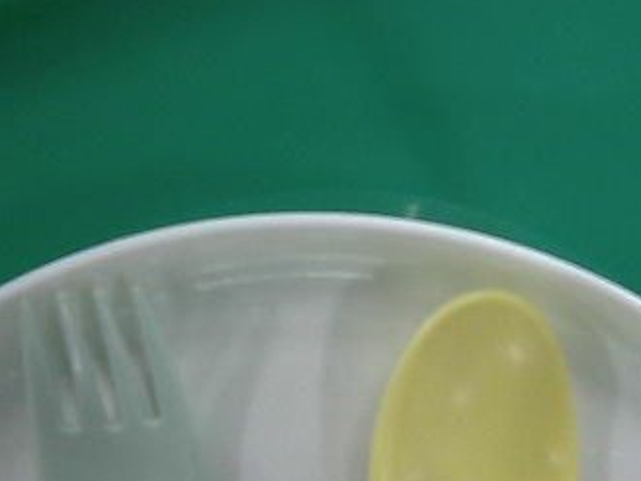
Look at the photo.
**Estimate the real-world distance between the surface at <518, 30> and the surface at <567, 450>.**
2.7 in

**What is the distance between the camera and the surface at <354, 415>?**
6.1 in

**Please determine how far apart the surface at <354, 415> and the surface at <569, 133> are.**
2.4 in

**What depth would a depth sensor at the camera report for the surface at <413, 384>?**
5.7 in

